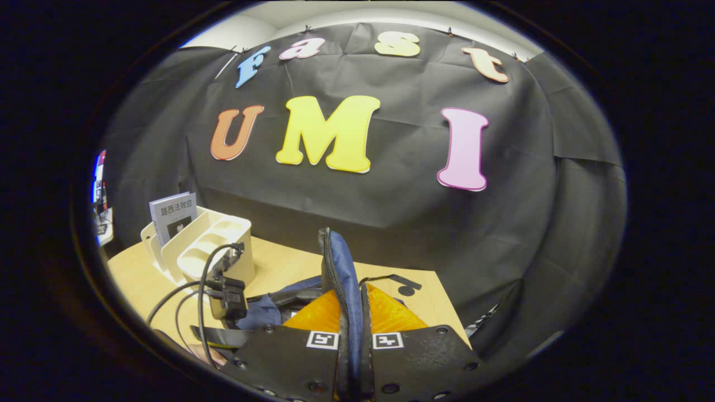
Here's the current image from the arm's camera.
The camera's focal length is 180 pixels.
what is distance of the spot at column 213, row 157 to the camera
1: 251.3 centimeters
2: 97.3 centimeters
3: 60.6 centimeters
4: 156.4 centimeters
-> 3: 60.6 centimeters
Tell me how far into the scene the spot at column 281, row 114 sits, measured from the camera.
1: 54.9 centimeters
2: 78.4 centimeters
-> 1: 54.9 centimeters
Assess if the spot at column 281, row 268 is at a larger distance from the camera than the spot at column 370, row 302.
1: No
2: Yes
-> 2: Yes
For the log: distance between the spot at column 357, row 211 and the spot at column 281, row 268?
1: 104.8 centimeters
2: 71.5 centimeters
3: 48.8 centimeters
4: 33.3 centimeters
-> 4: 33.3 centimeters
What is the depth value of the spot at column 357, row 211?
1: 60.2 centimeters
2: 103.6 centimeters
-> 1: 60.2 centimeters
